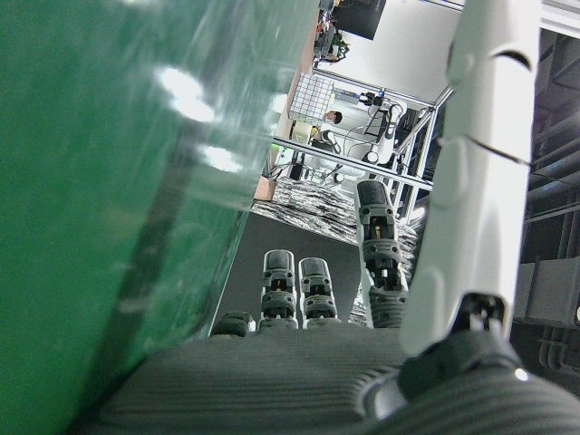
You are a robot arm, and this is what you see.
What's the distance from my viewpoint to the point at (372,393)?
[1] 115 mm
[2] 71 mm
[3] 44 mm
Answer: 2
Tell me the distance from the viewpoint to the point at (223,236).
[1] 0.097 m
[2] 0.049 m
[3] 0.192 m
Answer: 3
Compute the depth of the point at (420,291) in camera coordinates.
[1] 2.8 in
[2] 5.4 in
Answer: 1
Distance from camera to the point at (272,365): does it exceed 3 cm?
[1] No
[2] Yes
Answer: 2
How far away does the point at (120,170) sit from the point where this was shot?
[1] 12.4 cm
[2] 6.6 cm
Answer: 2
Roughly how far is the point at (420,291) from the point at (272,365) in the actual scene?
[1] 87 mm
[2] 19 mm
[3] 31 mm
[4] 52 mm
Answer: 3
